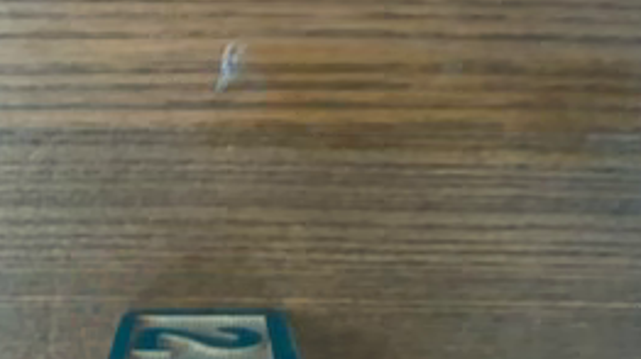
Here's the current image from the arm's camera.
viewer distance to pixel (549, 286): 14.8 centimetres
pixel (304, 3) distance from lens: 13.5 centimetres
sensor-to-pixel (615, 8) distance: 14.1 centimetres
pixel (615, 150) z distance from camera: 14.5 centimetres
